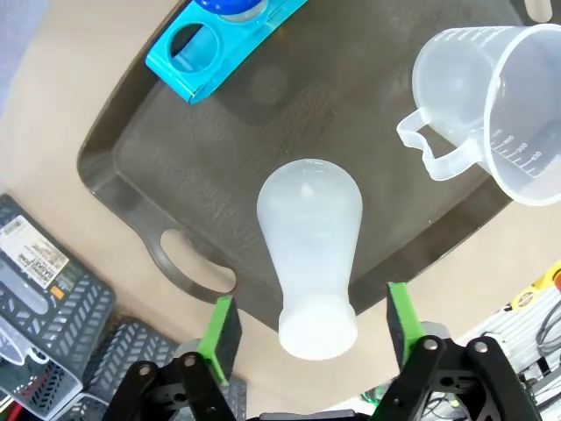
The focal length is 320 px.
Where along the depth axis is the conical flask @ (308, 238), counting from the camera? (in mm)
Somewhere near 180 mm.
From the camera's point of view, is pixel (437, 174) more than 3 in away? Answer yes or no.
yes
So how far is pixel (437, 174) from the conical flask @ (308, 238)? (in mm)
About 79 mm.
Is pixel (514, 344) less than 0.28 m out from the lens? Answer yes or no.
no
